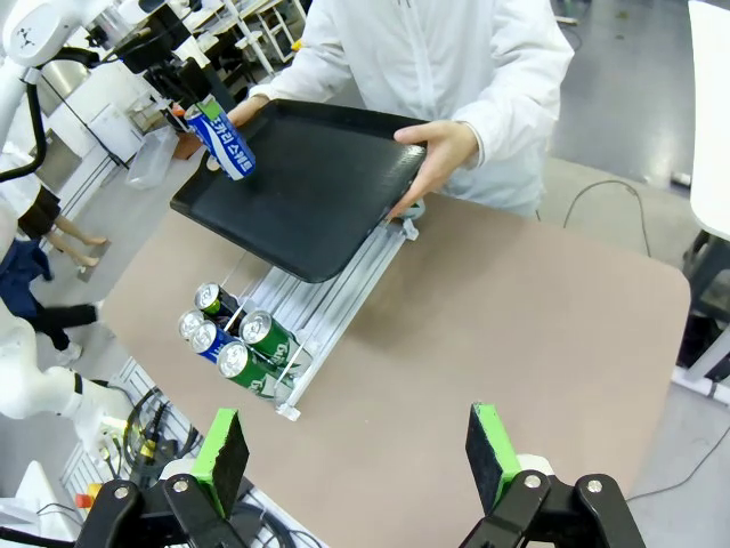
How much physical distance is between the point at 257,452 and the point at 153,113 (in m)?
3.90

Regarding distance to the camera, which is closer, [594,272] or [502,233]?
[594,272]

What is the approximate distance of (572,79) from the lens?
6.867ft

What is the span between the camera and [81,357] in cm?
236.5

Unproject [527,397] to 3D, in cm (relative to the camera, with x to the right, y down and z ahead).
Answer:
(21.6, 15.2, 51.4)

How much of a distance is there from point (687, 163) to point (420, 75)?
5.788ft

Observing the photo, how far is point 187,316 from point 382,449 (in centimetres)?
36.9

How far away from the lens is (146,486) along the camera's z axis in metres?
0.78

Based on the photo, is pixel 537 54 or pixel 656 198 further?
pixel 656 198

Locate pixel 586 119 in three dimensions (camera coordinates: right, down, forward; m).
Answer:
(1.186, -0.882, 1.892)

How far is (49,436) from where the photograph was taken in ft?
6.92

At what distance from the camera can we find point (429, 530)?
0.47 metres

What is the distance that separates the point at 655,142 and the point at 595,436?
1.92 metres

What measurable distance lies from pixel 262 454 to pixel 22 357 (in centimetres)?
56.4

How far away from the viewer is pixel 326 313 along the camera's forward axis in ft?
2.26

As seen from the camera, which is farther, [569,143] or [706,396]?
[569,143]

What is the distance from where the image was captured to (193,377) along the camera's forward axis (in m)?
0.73

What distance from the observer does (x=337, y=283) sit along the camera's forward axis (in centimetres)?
71.5

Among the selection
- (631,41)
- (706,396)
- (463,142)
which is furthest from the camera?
(631,41)

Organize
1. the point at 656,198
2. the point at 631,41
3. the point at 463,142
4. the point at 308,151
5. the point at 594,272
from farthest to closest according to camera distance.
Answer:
the point at 631,41
the point at 656,198
the point at 308,151
the point at 594,272
the point at 463,142

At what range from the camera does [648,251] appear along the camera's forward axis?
1427 mm

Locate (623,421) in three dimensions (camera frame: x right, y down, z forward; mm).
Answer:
(334, 179, 447)

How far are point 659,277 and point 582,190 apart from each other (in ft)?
4.45
